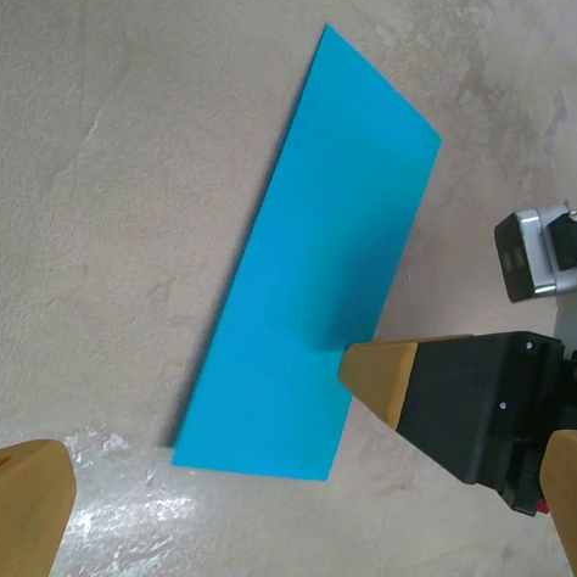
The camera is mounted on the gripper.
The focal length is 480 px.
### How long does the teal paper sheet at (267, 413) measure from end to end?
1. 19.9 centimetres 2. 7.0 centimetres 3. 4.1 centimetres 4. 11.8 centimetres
1

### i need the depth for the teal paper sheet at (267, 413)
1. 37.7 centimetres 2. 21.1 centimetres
2

